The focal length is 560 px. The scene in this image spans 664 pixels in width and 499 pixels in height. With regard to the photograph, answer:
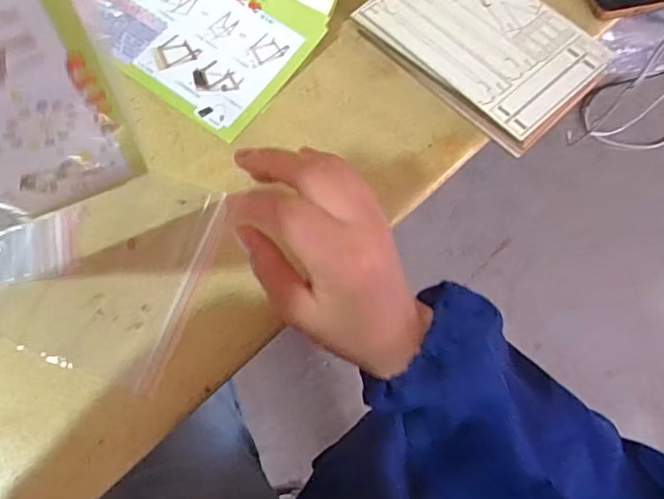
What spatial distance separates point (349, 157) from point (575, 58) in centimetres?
20.6

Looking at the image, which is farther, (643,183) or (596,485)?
(643,183)

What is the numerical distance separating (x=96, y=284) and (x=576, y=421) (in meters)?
0.330

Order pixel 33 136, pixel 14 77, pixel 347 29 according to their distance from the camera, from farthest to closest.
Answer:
pixel 347 29, pixel 33 136, pixel 14 77

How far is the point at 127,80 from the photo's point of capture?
1.492 feet

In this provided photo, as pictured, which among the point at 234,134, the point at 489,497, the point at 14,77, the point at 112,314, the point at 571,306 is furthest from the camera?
the point at 571,306

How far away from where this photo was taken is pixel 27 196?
304 millimetres

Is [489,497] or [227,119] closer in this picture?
[489,497]

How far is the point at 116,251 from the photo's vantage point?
1.340 ft

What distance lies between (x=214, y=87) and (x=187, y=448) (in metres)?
0.338

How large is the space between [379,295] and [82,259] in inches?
9.14

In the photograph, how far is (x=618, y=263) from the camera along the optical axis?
4.132 feet

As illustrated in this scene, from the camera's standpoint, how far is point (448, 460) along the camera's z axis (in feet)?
1.096

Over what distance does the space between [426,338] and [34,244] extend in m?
0.289

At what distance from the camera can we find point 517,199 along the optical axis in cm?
130.4

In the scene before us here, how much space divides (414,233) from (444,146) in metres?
0.811

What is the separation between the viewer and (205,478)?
52.1cm

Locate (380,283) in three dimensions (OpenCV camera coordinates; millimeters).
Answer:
(25, 17, 307)

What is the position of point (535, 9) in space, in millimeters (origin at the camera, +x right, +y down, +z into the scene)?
(175, -210, 491)

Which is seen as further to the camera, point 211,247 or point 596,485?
point 211,247

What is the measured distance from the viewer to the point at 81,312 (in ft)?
1.273

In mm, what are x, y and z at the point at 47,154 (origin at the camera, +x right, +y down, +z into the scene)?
(-150, -50, 278)

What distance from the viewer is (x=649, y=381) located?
1201mm
